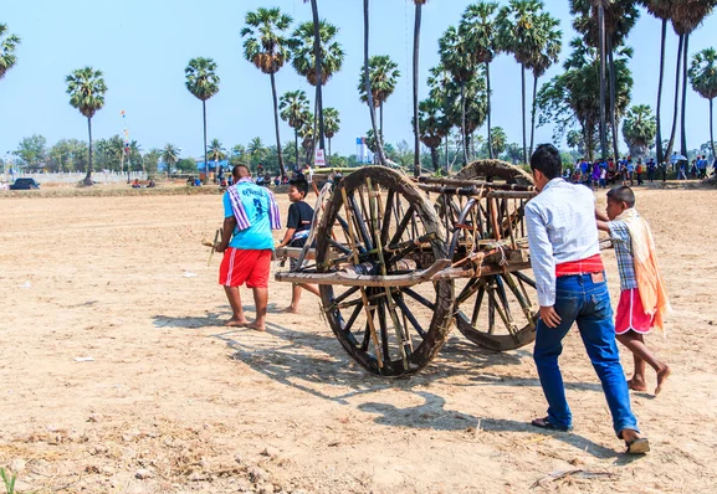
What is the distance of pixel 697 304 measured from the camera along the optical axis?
8258 millimetres

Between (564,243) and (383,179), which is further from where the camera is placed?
(383,179)

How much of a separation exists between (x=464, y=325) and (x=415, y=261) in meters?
0.90

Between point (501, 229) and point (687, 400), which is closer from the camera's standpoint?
point (687, 400)

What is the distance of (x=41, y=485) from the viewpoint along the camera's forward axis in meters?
3.85

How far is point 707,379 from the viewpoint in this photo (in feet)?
18.2

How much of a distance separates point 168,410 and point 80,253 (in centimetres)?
1020

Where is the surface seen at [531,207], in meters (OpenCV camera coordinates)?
(1.06, -0.24, 4.31)

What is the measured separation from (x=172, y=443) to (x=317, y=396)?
4.28ft

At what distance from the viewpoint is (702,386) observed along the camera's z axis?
538 centimetres

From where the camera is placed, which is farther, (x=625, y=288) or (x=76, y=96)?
(x=76, y=96)

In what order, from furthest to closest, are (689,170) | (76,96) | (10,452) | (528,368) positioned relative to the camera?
(76,96) > (689,170) > (528,368) > (10,452)

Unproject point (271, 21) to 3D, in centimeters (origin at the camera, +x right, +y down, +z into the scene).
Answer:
(-603, -1565, 4889)

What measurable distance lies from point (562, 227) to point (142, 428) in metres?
3.01

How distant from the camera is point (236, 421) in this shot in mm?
4867

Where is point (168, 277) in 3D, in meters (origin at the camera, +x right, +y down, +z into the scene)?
(-3.03, 0.49, 11.26)

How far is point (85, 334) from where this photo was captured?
24.3 ft

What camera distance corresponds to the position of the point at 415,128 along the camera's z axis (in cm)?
3550

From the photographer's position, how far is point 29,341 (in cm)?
707

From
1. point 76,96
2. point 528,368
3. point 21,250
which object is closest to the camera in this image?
point 528,368

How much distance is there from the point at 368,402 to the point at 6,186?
5765cm

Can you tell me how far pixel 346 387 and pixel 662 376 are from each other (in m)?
2.37

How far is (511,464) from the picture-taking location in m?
4.06
